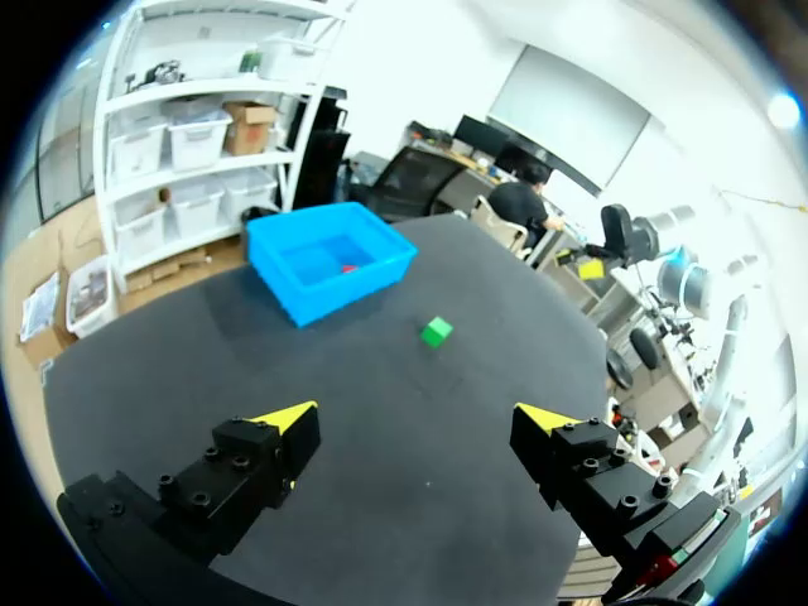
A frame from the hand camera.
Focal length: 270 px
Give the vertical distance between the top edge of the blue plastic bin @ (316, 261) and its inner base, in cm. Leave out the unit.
6.8

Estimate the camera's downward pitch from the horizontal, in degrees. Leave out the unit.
39

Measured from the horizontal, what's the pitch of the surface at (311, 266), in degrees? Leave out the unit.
2

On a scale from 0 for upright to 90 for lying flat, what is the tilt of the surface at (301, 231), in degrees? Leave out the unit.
5

